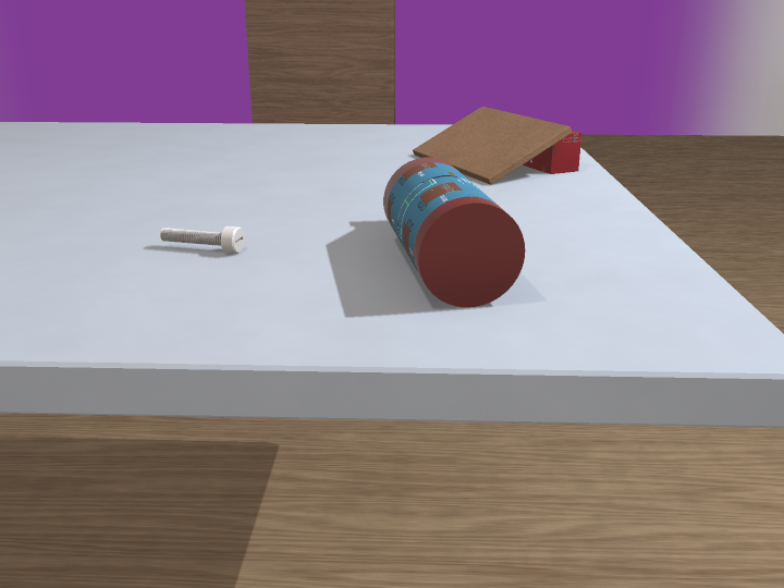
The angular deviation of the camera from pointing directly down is 69°.
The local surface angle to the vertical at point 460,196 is 83°.
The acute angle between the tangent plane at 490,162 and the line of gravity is 64°.
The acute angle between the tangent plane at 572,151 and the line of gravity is 0°.
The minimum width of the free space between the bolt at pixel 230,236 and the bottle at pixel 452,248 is 10.3 centimetres.
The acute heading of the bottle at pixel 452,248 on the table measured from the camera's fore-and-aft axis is 9°.
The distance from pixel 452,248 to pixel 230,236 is 17.7 centimetres.
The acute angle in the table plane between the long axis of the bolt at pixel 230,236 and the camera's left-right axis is 14°.
